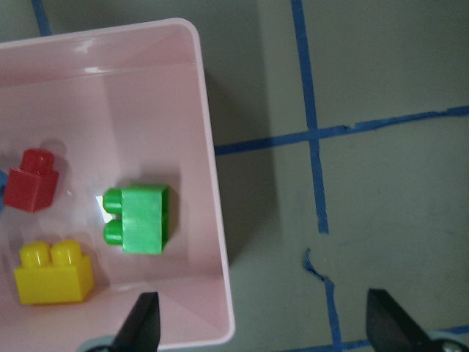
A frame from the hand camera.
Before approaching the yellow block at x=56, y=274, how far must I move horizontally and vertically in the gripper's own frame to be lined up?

19.0 cm to the left and 5.9 cm down

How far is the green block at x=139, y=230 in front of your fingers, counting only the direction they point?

16.2 cm

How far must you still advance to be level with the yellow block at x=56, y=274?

16.9 cm

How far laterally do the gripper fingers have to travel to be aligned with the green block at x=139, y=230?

10.4 cm to the left

